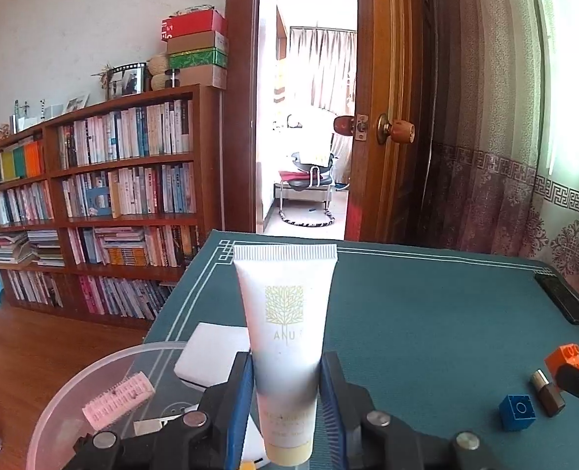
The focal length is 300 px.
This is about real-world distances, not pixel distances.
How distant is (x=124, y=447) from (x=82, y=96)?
165.6 centimetres

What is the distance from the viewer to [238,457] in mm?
66

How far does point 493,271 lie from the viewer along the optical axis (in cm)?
48.6

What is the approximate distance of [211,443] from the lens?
64 mm

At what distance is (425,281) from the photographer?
442mm

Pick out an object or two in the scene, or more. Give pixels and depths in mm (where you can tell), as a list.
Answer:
- white cream tube [286,342]: 103 mm
- clear plastic bowl [59,420]
- pink hair roller [118,399]: 200 mm

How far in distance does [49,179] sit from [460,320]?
161.9 centimetres

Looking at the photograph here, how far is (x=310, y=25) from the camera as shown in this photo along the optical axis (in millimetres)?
3899

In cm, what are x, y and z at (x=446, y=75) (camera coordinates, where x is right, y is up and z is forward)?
(51.6, 55.9, 81.8)

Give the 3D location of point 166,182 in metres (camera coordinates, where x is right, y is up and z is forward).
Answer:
(-0.495, 0.226, 1.156)

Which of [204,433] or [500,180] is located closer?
[204,433]

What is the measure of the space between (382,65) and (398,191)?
39.4 cm

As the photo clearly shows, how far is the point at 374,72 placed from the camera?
0.540 metres

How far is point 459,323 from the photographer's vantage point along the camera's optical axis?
1.135 feet

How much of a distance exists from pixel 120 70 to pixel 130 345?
1.266 metres

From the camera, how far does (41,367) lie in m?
0.988

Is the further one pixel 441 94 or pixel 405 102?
pixel 441 94

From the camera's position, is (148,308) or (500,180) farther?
(148,308)
